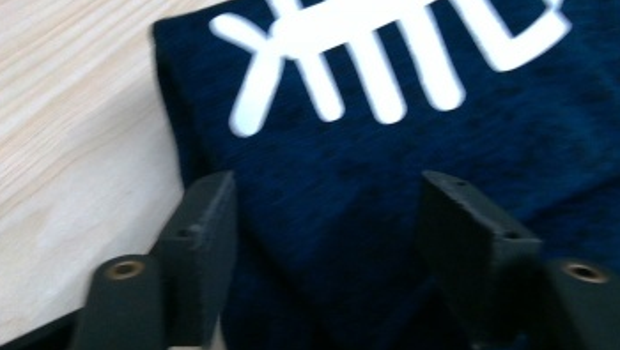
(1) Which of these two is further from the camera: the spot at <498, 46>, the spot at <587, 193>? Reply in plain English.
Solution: I think the spot at <498, 46>.
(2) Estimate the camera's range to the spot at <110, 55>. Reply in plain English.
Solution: The spot at <110, 55> sits about 16.1 cm away.
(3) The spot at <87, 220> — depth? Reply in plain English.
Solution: About 13.5 cm from the camera.
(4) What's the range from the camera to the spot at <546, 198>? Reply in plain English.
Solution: 12.4 cm from the camera.
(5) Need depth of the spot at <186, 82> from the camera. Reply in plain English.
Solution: Its depth is about 12.4 cm.
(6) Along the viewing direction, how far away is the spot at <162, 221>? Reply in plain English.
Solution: 14.1 cm.
